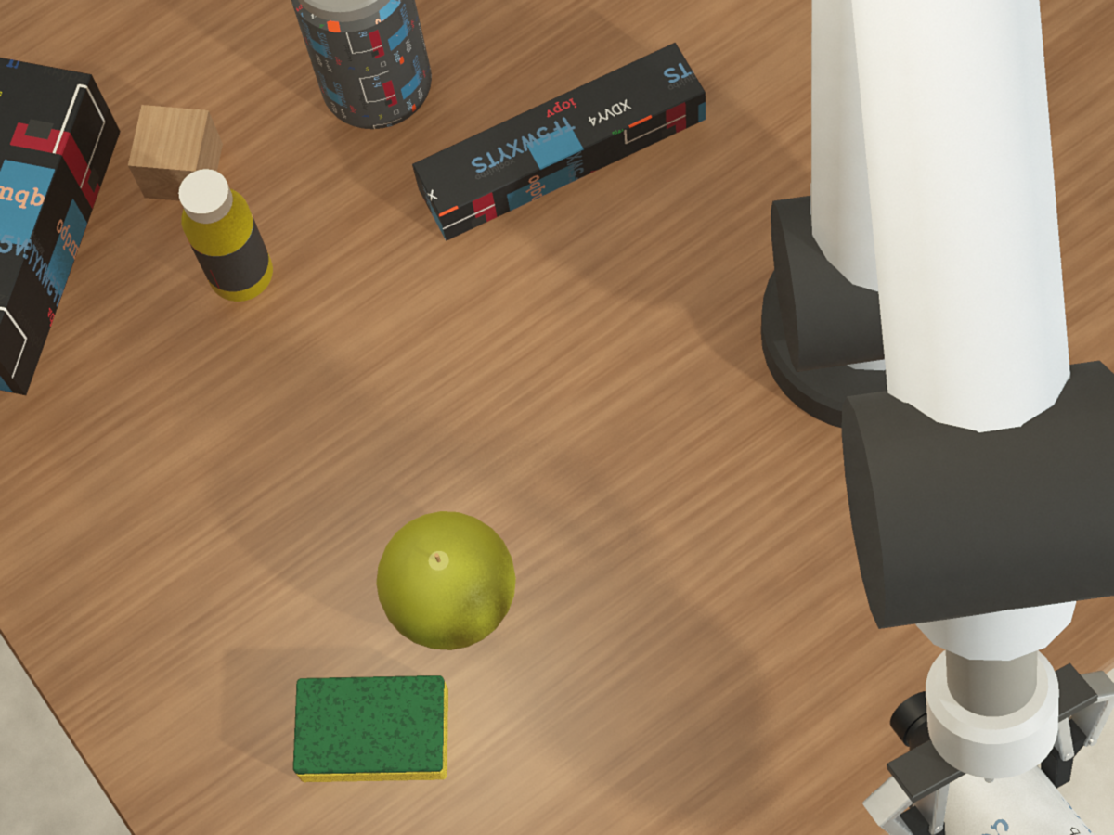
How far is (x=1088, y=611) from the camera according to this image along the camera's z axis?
51.99 inches

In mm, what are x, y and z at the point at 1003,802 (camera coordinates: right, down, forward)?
(227, 196, 1130)

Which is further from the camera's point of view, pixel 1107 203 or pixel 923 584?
pixel 1107 203

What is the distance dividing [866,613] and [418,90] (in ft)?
1.473

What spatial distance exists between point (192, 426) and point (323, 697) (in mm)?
209

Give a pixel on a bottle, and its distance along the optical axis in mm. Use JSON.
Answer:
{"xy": [224, 237], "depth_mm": 1359}

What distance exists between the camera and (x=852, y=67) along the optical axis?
3.672 feet

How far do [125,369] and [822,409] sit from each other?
0.443 metres

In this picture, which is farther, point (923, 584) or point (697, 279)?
point (697, 279)

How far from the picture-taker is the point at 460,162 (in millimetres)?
1421

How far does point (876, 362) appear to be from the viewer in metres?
1.339

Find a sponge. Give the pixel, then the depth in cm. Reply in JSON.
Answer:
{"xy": [370, 728], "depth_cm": 129.5}

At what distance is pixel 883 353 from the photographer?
4.257 feet

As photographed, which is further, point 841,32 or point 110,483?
point 110,483

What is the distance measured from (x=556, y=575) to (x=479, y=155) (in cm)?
27.7

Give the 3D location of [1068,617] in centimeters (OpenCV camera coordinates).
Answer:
(22.8, 8.9, 99.2)

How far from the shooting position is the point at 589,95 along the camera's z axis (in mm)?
1433

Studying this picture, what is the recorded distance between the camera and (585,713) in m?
1.318

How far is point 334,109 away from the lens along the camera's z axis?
1465 millimetres
